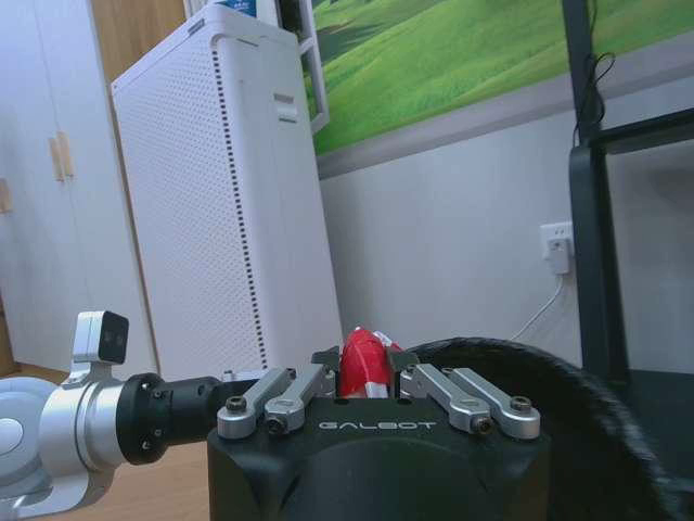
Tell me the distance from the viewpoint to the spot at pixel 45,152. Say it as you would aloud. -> one hundred sixty-seven centimetres
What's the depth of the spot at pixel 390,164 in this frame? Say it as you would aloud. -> one hundred twenty-nine centimetres
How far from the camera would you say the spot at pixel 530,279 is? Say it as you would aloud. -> one hundred eight centimetres
